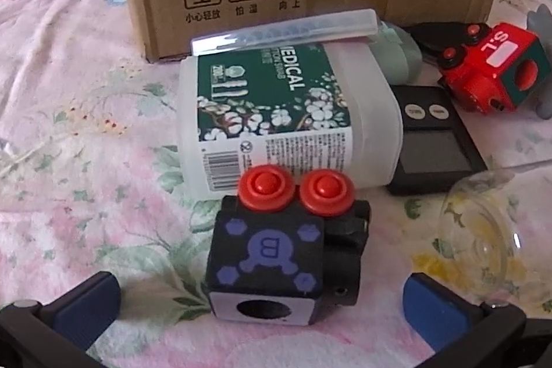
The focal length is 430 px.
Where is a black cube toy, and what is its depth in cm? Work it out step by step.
Pixel: (284, 254)
Endpoints: (213, 236), (360, 255)
Apparent size = √((360 - 213)² + (255 - 236)²) = 148 px
Real size ≈ 4.7 cm
Depth = focal length × real size / apparent size = 430 × 4.7 / 148 = 13.7 cm
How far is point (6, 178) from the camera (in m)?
0.182
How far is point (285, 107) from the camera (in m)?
0.153
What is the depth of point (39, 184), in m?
0.181
